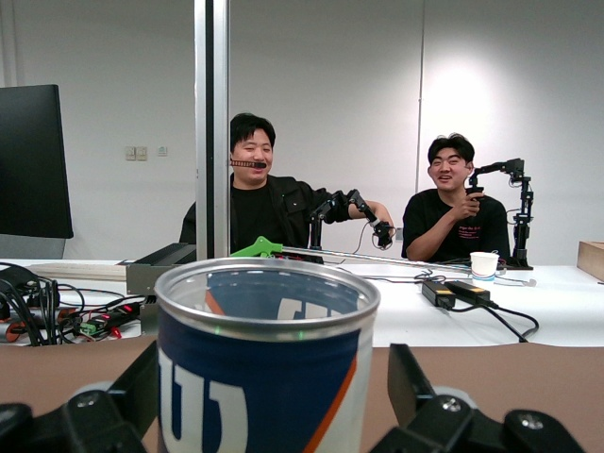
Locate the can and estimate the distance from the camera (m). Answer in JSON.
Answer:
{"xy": [263, 377], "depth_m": 0.102}

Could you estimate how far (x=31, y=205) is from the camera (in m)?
0.786

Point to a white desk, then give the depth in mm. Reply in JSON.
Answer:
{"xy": [528, 310], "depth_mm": 769}

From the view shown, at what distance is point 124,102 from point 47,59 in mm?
716

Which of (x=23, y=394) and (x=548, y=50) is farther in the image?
(x=548, y=50)

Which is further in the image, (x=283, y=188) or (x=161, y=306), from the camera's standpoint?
(x=283, y=188)

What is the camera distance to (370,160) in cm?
339.7

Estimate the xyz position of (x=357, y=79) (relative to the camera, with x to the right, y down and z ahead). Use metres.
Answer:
(0.472, -1.363, 3.296)

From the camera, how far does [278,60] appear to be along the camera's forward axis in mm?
3253

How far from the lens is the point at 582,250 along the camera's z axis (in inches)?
48.02

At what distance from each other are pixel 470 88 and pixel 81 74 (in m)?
3.474

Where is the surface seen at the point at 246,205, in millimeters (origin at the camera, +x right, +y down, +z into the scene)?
(-241, -104, 1515)

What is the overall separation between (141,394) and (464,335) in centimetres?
63.2

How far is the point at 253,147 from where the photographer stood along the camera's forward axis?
1415mm

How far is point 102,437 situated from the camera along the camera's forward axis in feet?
0.281

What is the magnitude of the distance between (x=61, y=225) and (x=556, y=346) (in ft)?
3.154

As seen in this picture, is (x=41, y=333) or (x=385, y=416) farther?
(x=41, y=333)

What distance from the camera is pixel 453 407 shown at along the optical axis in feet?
0.343

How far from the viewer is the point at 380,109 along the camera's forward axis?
3.335 m
